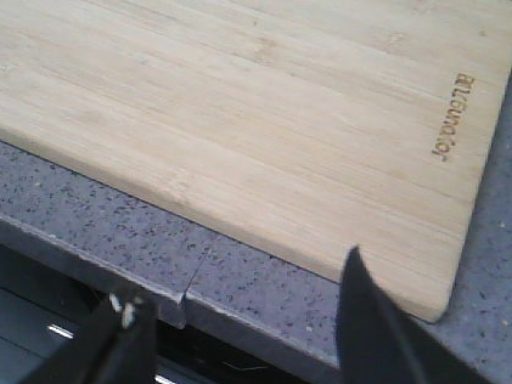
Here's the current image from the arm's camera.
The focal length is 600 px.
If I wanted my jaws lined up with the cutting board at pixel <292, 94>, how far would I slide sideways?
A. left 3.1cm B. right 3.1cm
B. right 3.1cm
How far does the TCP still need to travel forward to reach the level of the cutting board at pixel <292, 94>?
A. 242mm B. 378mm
A. 242mm
